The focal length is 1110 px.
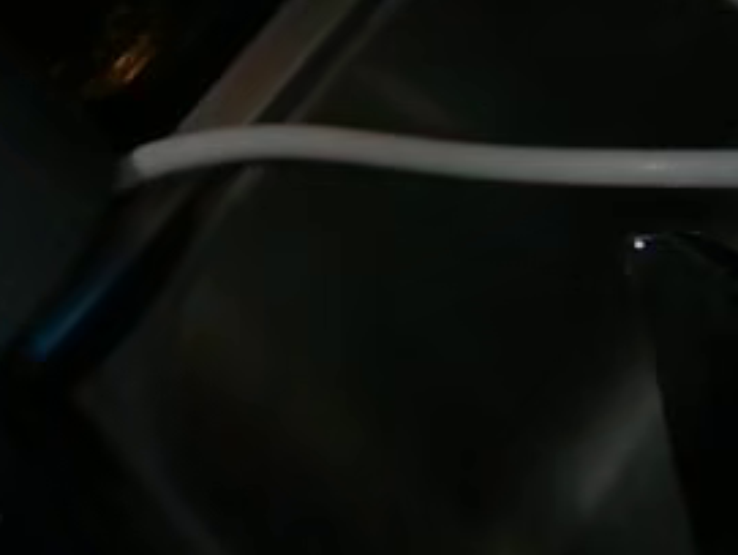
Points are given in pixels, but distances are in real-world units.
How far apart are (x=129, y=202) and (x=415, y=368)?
0.107 m

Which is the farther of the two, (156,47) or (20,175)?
(156,47)

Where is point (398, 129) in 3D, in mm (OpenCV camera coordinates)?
(9, -49, 361)

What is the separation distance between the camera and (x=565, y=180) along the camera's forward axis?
0.355 metres

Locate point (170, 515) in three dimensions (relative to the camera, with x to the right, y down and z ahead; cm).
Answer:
(-4.8, 5.6, 26.8)

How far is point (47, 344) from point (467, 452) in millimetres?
144

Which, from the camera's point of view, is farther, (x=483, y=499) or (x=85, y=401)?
(x=483, y=499)

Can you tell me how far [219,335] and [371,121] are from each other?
0.087 m

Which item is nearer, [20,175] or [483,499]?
[20,175]

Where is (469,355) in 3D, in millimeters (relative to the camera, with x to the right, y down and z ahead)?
(32, 25, 380)

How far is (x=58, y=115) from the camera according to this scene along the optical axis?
30.8 cm

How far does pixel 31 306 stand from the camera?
292 mm

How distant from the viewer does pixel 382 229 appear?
1.183 ft

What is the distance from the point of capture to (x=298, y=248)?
0.347 meters

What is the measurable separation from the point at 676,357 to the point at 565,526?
1.015ft

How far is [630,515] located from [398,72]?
17.2cm

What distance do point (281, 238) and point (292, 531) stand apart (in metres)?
0.090

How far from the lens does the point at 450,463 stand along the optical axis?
14.70 inches

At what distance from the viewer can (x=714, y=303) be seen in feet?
0.317

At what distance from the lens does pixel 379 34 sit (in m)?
0.355

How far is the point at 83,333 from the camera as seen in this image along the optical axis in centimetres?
32.2
